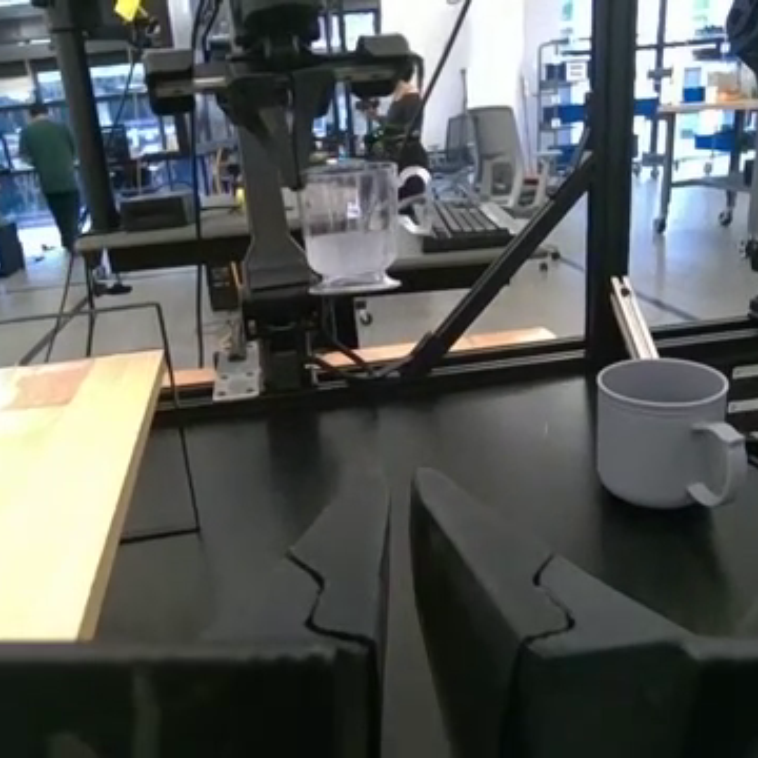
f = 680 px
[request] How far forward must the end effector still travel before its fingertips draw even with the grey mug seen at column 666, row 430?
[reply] 32.5 centimeters.
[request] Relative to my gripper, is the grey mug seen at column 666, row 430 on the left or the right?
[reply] Right.
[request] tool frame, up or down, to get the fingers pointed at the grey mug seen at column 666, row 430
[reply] Down.
